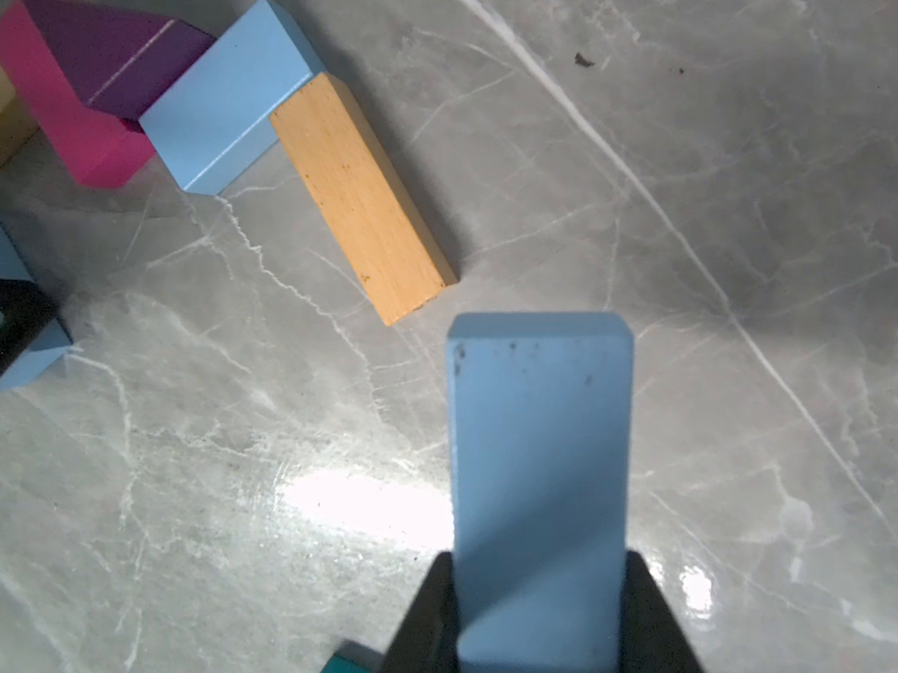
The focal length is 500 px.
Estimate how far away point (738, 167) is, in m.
0.154
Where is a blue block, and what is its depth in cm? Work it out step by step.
Location: (539, 371)
Endpoints: (453, 502), (626, 502)
Size in pixels = 626 - 453 = 173 px
Actual size ≈ 2.8 cm
Depth = focal length * actual size / size in pixels = 500 * 2.8 / 173 = 8.1 cm
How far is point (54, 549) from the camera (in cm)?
21.1
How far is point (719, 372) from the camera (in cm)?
16.0
